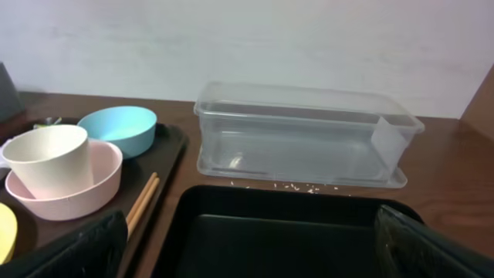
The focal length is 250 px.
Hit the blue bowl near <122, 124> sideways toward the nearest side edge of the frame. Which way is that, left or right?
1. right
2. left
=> 2.
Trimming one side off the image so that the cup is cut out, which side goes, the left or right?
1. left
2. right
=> 1.
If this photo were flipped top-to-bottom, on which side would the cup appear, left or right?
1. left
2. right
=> 1.
